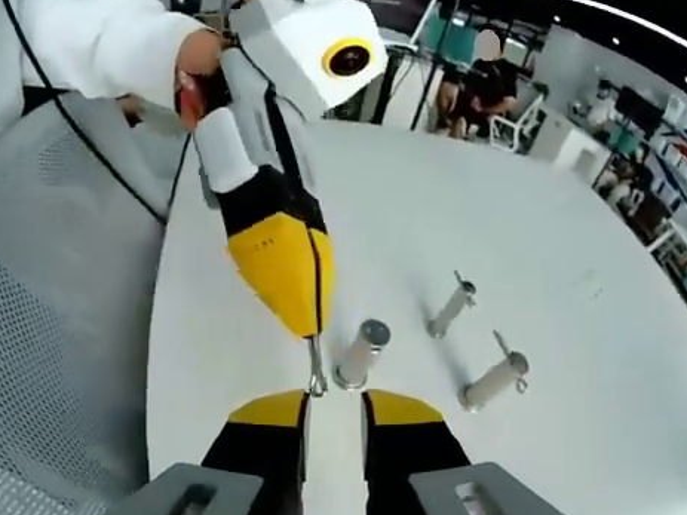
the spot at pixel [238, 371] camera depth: 20.7 cm
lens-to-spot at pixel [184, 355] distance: 20.3 cm
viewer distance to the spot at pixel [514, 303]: 32.3 cm
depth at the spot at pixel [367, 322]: 18.4 cm
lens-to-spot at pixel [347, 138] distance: 52.9 cm
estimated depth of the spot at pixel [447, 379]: 23.9 cm
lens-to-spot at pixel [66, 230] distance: 17.5 cm
